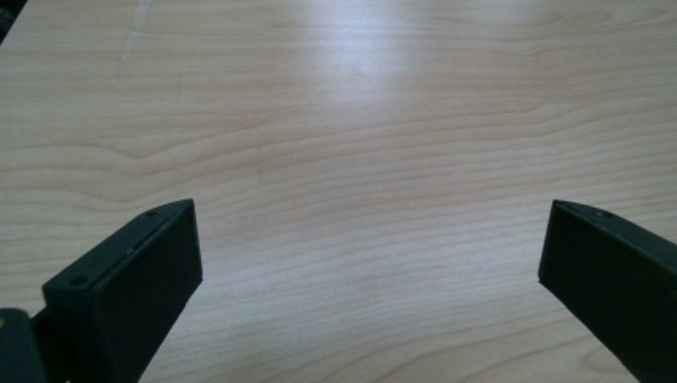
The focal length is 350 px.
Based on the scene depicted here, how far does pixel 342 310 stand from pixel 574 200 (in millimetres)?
126

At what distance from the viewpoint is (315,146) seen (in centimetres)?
17.8

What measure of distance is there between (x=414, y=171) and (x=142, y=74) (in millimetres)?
165

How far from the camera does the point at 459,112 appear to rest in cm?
19.7

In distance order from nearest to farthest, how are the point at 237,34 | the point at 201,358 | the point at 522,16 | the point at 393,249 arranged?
the point at 201,358, the point at 393,249, the point at 237,34, the point at 522,16

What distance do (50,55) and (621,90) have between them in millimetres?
351

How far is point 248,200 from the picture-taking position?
6.25 inches

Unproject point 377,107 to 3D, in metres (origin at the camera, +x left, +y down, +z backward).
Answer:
(-0.022, -0.047, -0.195)

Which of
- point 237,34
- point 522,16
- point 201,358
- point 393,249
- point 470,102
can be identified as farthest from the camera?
point 522,16

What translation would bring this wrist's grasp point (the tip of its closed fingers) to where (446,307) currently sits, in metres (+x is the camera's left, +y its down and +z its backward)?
(-0.033, 0.038, -0.024)

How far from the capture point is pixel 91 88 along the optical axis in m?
0.192

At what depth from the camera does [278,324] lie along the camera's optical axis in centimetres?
13.0

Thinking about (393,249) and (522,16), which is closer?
(393,249)

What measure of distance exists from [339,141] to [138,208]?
9.9cm

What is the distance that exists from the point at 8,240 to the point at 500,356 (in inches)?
7.93

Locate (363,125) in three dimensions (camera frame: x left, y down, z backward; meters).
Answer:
(-0.013, -0.036, -0.187)

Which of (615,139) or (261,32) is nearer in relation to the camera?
(615,139)

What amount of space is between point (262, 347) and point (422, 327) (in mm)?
60

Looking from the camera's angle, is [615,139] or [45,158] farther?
[615,139]

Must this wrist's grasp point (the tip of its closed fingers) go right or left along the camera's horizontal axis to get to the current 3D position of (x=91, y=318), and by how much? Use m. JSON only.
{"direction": "left", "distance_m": 0.049}

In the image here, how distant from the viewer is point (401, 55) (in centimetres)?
22.2

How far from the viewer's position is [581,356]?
129 mm

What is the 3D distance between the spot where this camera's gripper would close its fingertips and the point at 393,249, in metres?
0.042

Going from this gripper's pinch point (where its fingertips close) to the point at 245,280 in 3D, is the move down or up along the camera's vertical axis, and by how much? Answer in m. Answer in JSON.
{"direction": "down", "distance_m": 0.028}

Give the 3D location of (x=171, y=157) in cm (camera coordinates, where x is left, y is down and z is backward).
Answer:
(8.2, -1.7, -16.9)

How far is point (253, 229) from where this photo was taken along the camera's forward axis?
5.95 inches

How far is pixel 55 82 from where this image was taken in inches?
7.60
